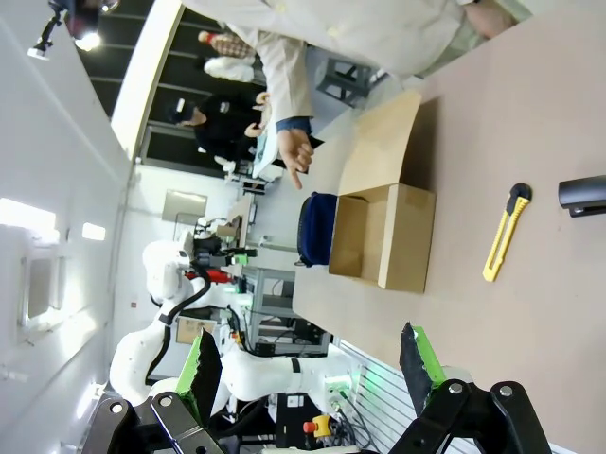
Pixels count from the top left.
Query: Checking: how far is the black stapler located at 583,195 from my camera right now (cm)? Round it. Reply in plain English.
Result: It's roughly 27 centimetres from the lens.
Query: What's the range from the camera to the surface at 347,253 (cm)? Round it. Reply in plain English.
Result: Somewhere near 81 centimetres.
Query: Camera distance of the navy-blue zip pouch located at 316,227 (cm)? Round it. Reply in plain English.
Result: Somewhere near 97 centimetres.
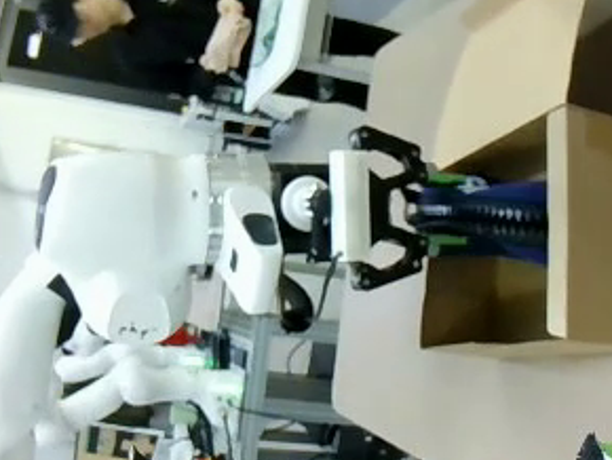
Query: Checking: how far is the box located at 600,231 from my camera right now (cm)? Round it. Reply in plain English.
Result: It's roughly 56 centimetres from the lens.
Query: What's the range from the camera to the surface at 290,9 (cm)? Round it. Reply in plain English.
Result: Somewhere near 198 centimetres.
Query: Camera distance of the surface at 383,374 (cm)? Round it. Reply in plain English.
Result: Somewhere near 105 centimetres.
